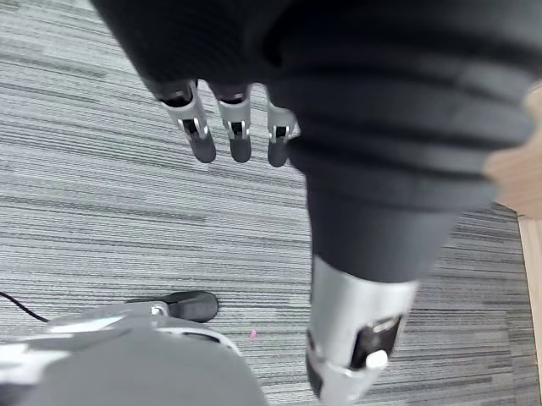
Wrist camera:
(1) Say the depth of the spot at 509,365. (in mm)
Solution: 793 millimeters
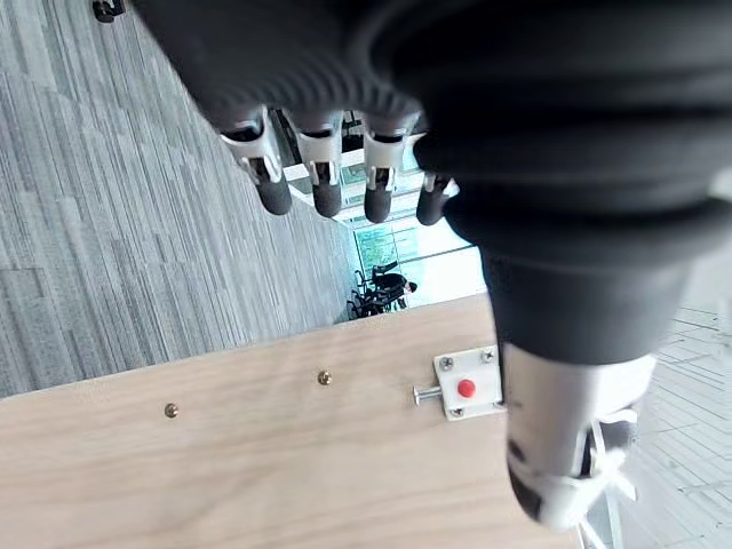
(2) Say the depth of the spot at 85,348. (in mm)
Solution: 871 millimeters
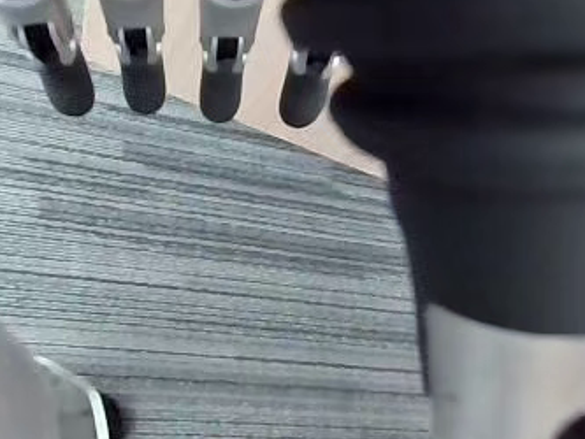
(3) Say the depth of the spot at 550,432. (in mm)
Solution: 64 millimeters
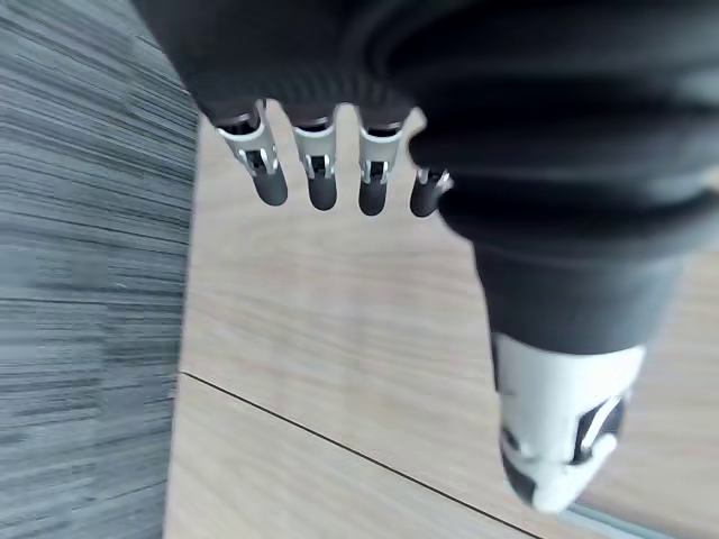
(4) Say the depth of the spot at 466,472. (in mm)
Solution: 289 millimeters
